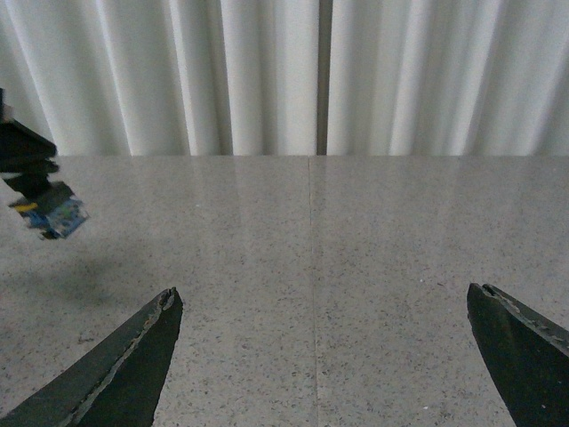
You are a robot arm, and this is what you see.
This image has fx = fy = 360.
1. Which has the larger distance to the camera, the spot at (x=494, y=15) or the spot at (x=499, y=237)?
Given the spot at (x=494, y=15) and the spot at (x=499, y=237), the farther one from the lens is the spot at (x=494, y=15).
2. What is the depth separation between the spot at (x=196, y=391) and the spot at (x=28, y=279), the farther of the two? A rough figure will do.
The additional distance from the camera to the spot at (x=28, y=279), beyond the spot at (x=196, y=391), is 103 millimetres.
3. Which one is farther, camera-wise: the spot at (x=543, y=210) or the spot at (x=397, y=167)?
As for the spot at (x=543, y=210) and the spot at (x=397, y=167), the farther away is the spot at (x=397, y=167).
